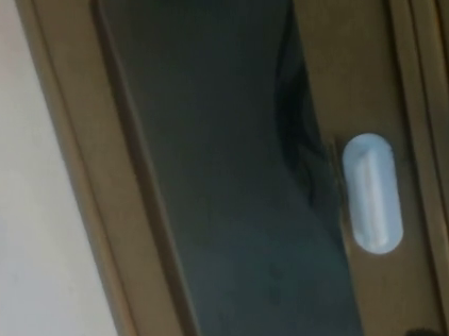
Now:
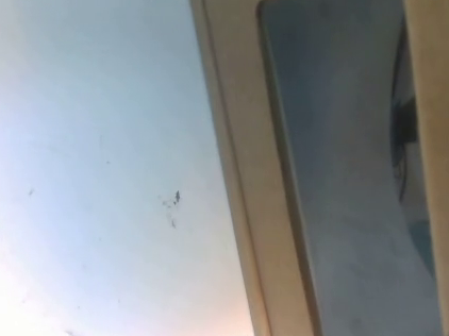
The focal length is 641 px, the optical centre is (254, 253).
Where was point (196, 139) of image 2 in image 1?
[15, 163]
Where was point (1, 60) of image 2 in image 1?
out of view
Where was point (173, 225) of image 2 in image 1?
out of view
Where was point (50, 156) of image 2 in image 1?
out of view
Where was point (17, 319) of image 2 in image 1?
out of view
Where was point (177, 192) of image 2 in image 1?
out of view
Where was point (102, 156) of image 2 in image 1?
out of view
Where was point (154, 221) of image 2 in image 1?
out of view
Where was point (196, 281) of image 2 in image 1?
out of view
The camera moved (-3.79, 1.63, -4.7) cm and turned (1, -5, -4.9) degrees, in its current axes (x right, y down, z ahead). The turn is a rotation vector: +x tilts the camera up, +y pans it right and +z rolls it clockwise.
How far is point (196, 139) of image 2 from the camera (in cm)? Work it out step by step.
Same point in image 1: (15, 163)
Lens distortion: small
With the camera's turn undone = (15, 163) rotated by (-1, 5, 4.9) degrees = (85, 160)
Shift in x = 85 - 196 = -111 px
Pixels from centre = 85 - 254 = -169 px
Depth = (focal length * move right - pixels from centre * move ahead) / shift = (641 * (-3.79) - (-169) * (-4.7)) / (-111) = (-2429.39 - 794.3) / (-111) = -3223.69 / (-111) = 29.0 cm
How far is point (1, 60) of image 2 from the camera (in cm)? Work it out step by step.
Same point in image 1: out of view, so can't triangulate
Depth by eye: about 21.1 cm
